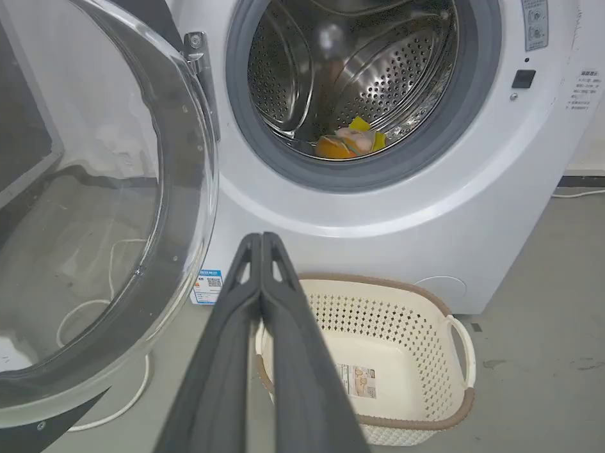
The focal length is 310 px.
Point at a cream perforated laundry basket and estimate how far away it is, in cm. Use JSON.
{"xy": [385, 322], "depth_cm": 60.8}
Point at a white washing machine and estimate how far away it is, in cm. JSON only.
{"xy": [474, 77], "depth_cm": 38.6}
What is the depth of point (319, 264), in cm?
58.9
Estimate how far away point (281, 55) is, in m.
0.732
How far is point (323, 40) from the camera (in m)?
0.713
